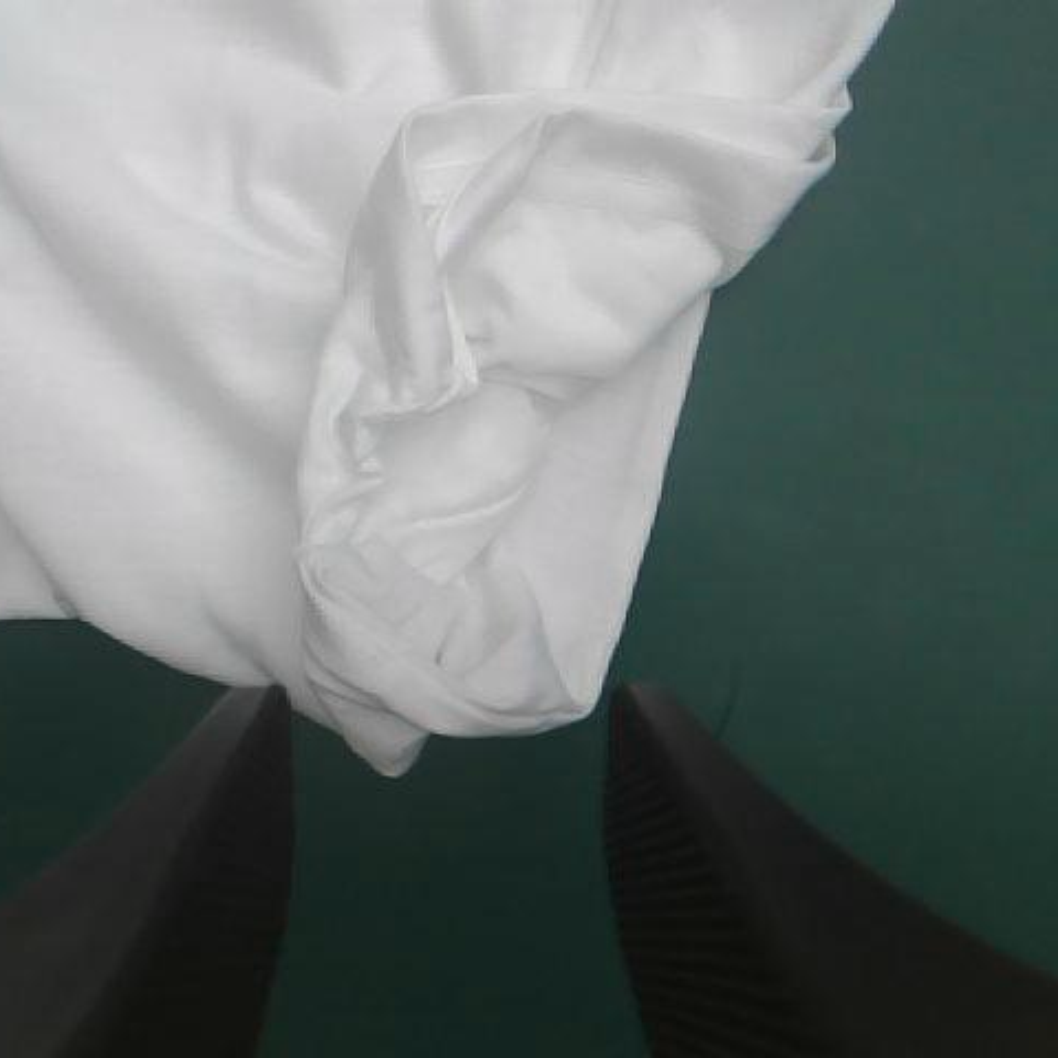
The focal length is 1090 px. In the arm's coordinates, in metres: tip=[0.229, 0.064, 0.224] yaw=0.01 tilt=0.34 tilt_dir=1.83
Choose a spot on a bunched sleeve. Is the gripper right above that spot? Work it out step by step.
Bunched sleeve: at (452, 552)
Going straight down, the gripper lands at: (481, 600)
Gap right in the image ≈ -0.007 m
Gap up in the image ≈ 0.011 m
Image right, in the arm's axes = (cos(yaw), sin(yaw)) = (cos(0.01), sin(0.01)) = (1.000, 0.010)
Image up, in the arm's axes = (-sin(yaw), cos(yaw)) = (-0.010, 1.000)
Move = gap right × image right + gap up × image up = -0.007 × (1.000, 0.010) + 0.011 × (-0.010, 1.000) = (-0.007, 0.011) m
Target = tip + move = (0.229, 0.064) + (-0.007, 0.011) = (0.222, 0.075) m
Distance to move = √((-0.007)² + 0.011²) = 0.013 m
Lined up (within 0.02 m)? 0.013 < 0.02, so yes
